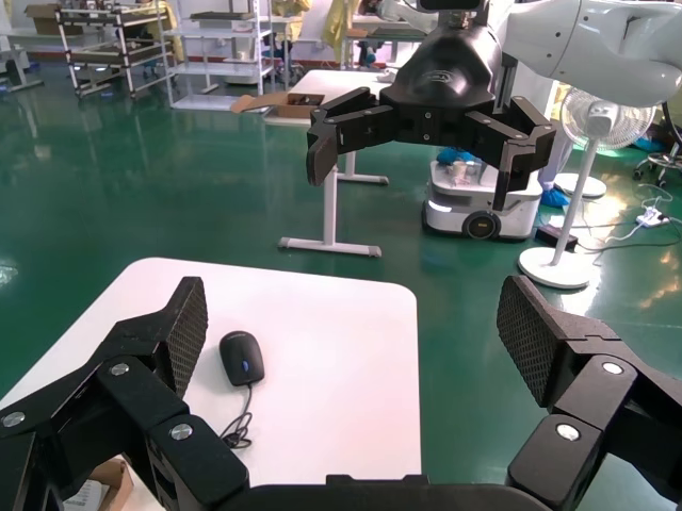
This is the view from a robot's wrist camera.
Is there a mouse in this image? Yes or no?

Yes

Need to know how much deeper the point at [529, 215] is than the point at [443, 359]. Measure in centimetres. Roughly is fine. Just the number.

45

